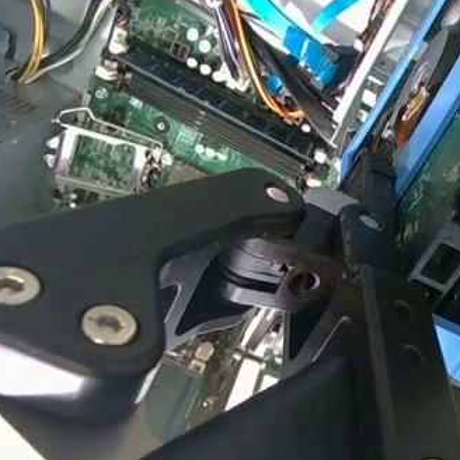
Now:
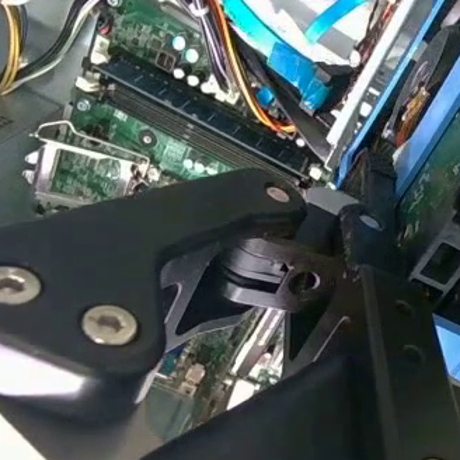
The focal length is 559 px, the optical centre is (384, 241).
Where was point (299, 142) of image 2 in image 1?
[305, 127]
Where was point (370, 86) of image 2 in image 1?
[371, 74]
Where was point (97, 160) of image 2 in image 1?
[113, 146]
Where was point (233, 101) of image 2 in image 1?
[243, 89]
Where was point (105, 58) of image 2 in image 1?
[124, 48]
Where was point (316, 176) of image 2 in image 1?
[320, 159]
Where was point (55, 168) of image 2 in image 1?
[73, 154]
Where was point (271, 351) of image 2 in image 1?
[276, 330]
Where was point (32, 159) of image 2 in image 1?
[54, 143]
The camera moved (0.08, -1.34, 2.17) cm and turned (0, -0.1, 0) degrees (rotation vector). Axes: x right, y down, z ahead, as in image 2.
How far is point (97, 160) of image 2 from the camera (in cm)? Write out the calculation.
Same point in image 1: (113, 146)
Lens distortion: small
With the camera's turn undone = (113, 146) rotated by (0, 0.1, 0) degrees = (114, 146)
Parallax in x = 114 - 97 = 17 px
Pixels from centre = 114 - 384 = -270 px
Depth = (focal length * move right - pixels from centre * move ahead) / parallax = (559 * 0.08 - (-270) * 2.17) / 17 = (44.72 - (-585.9)) / 17 = 630.62 / 17 = 37.1 cm
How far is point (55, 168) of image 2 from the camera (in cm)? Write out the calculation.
Same point in image 1: (73, 154)
Lens distortion: small
With the camera's turn undone = (73, 154) rotated by (0, 0.1, 0) degrees = (74, 154)
Parallax in x = 74 - 55 = 19 px
Pixels from centre = 74 - 384 = -310 px
Depth = (focal length * move right - pixels from centre * move ahead) / parallax = (559 * 0.08 - (-310) * 2.17) / 19 = (44.72 - (-672.7)) / 19 = 717.42 / 19 = 37.8 cm
